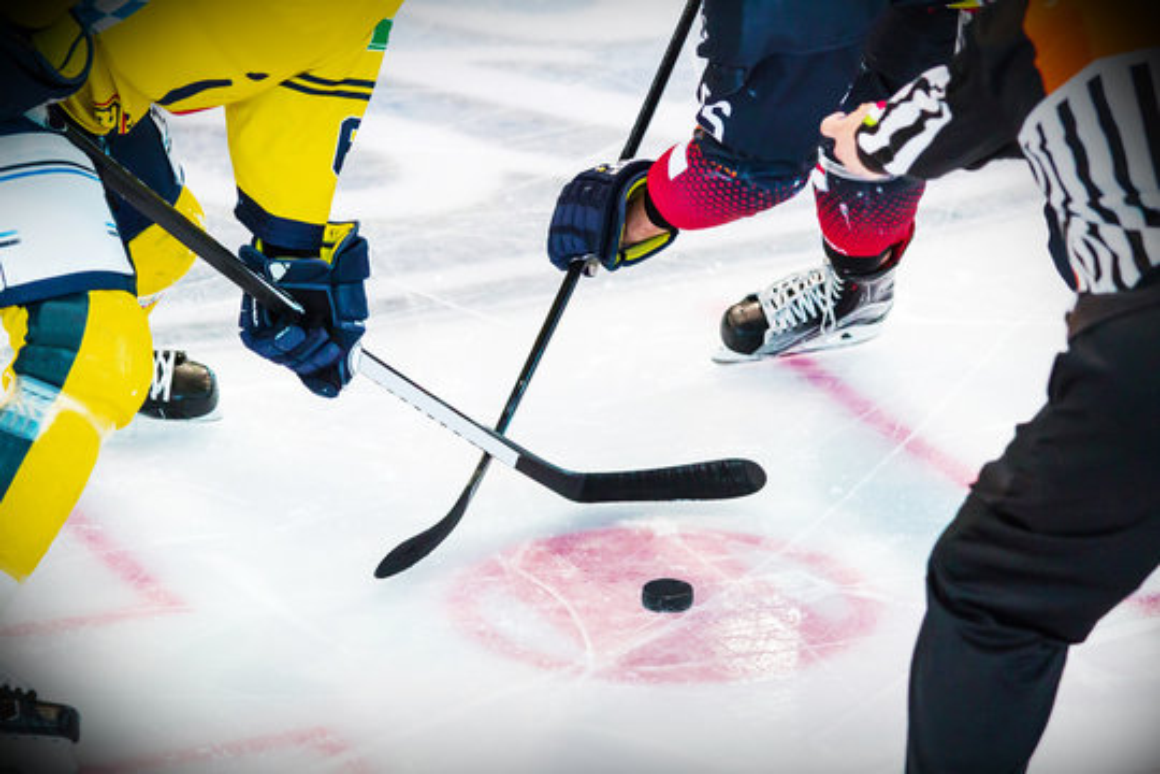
The hockey glove at (321, 306) has a width of 0.17 m.
The longest side of the ice skate at (808, 312) is approximately 0.31 m.
Judging by eye, the hockey glove at (321, 306) is 2.80 m from the camera.
The true length of the red faceoff dot at (647, 646), not its pixel size, is 0.60 m.
